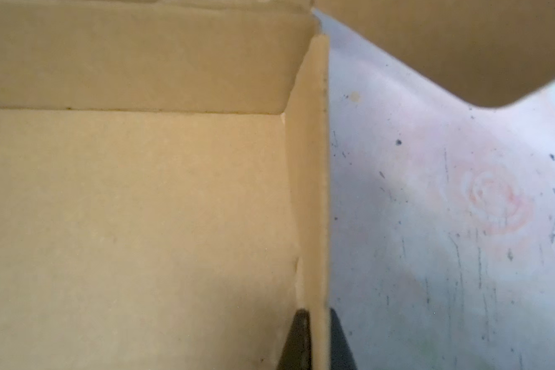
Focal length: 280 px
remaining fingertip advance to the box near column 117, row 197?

I'd say 0.034 metres.

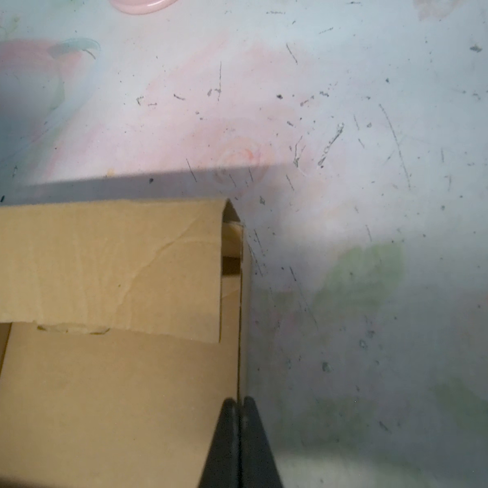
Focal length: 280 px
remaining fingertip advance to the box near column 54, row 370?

I'd say 0.051 metres.

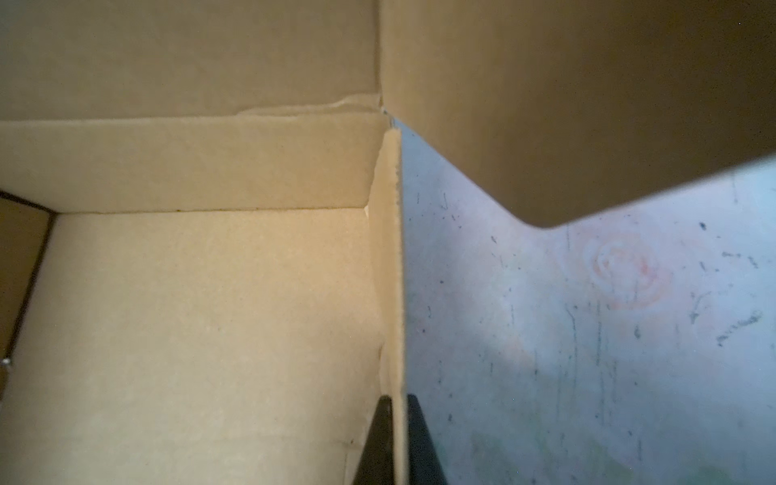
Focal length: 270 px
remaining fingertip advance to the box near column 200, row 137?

I'd say 0.031 metres.

